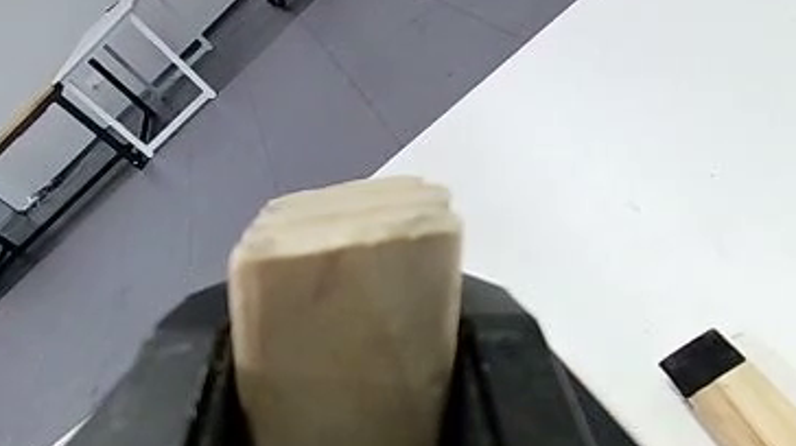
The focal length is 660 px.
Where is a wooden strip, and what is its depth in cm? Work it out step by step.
Pixel: (346, 272)
Edges: (252, 432), (438, 432)
Apparent size = 438 − 252 = 186 px
True size ≈ 2.0 cm
Distance = focal length × true size / apparent size = 660 × 2.0 / 186 = 7.1 cm
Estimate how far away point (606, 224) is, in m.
0.319
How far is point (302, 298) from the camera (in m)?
0.067
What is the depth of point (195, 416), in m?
0.062
